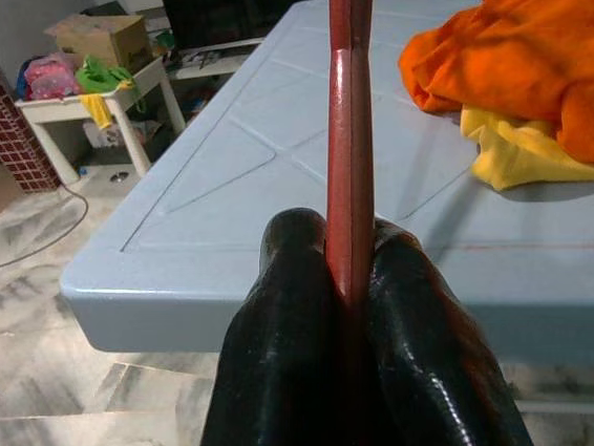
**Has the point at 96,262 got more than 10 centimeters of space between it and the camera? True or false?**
True

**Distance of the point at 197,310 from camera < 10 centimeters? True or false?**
False

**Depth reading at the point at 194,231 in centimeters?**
23.2 centimeters

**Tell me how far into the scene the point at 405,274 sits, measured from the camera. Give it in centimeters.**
6.6 centimeters

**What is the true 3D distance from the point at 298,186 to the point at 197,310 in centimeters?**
9.6 centimeters

